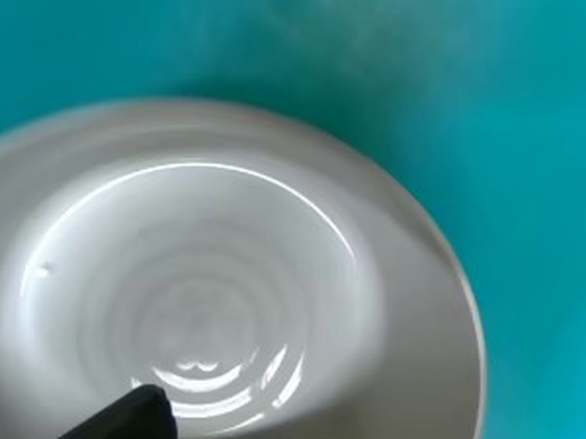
From the lens, pixel (x=415, y=67) is about 16 cm away.
Pixel (x=313, y=190) and pixel (x=370, y=412) are 6 cm apart.
In camera coordinates, pixel (x=385, y=340) has a depth of 17 cm.
The distance from pixel (x=415, y=67) to pixel (x=131, y=317) is 10 cm.
The camera sees pixel (x=485, y=141) at a depth of 17 cm.
Seen from the camera, pixel (x=131, y=317) lies at a depth of 17 cm.
In camera coordinates, pixel (x=376, y=244) has a depth of 16 cm.
The depth of pixel (x=370, y=412) is 17 cm.
